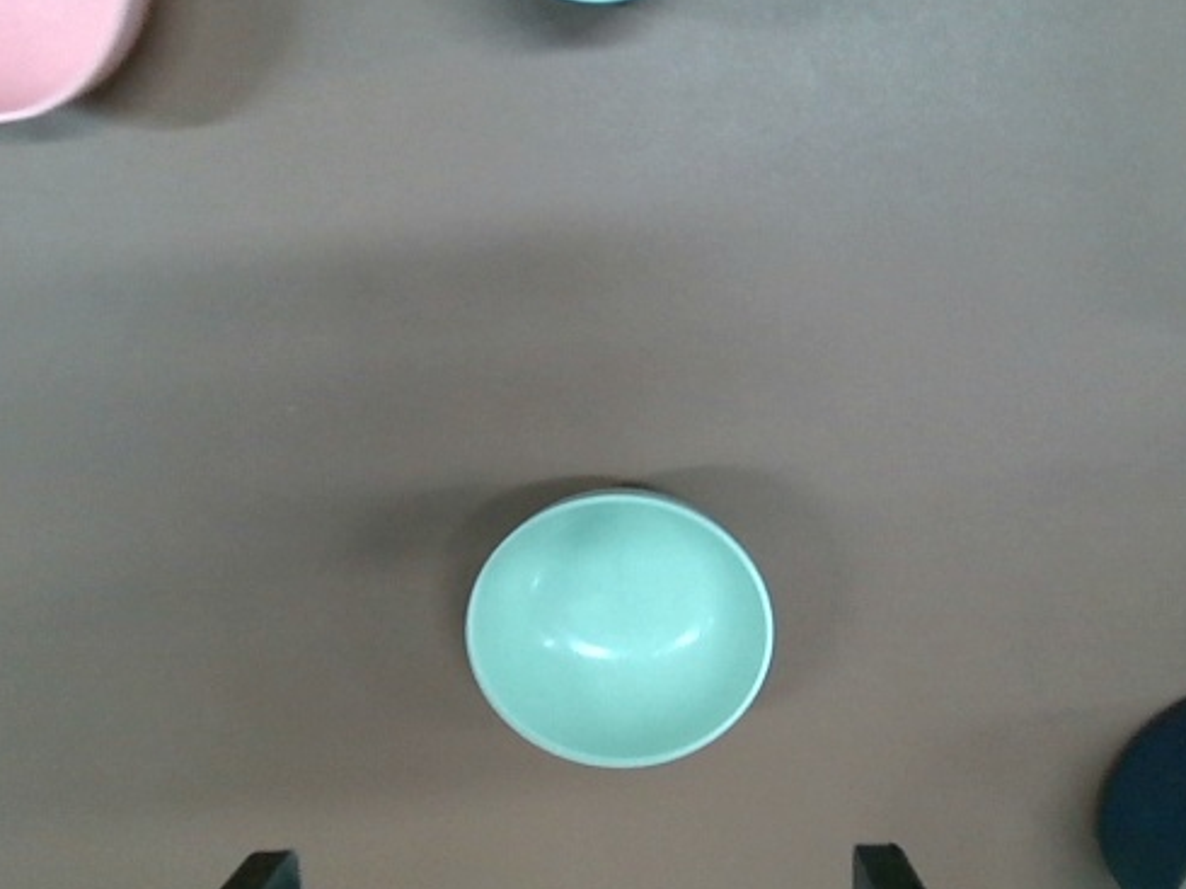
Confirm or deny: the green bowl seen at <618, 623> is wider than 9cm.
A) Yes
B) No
A
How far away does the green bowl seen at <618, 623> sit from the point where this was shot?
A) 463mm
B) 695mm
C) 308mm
A
